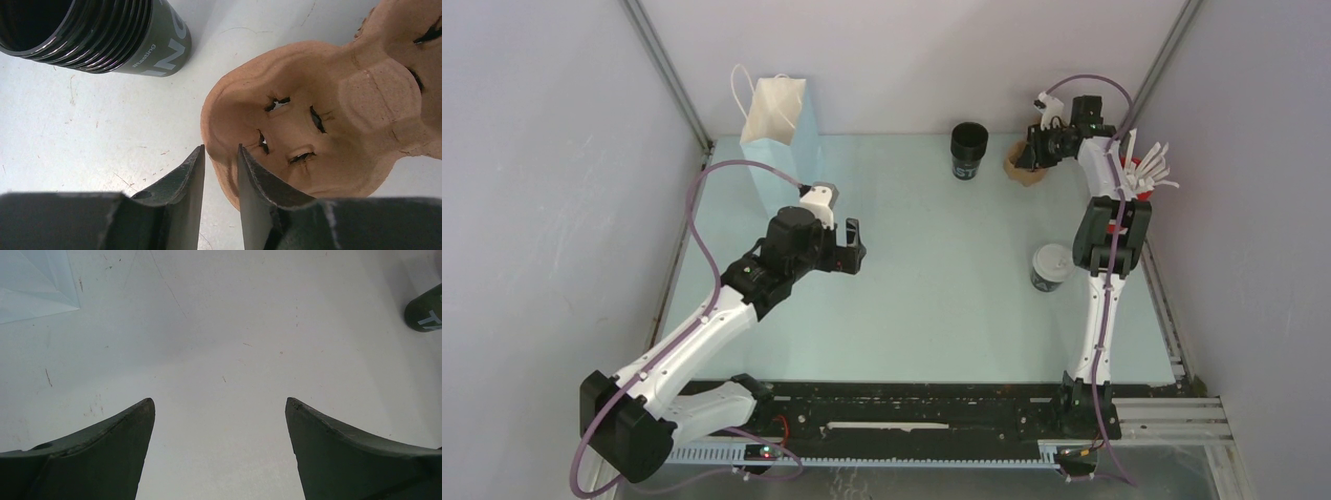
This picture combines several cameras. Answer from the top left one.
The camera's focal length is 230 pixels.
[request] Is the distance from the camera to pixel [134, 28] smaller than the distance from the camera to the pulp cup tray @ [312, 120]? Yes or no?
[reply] yes
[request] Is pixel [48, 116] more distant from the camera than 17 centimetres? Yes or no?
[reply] yes
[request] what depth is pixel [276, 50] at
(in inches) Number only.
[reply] 5.5
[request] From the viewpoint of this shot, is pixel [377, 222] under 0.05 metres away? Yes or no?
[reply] yes
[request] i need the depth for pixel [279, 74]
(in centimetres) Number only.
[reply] 14.2
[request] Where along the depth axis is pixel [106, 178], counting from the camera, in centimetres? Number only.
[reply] 28.0
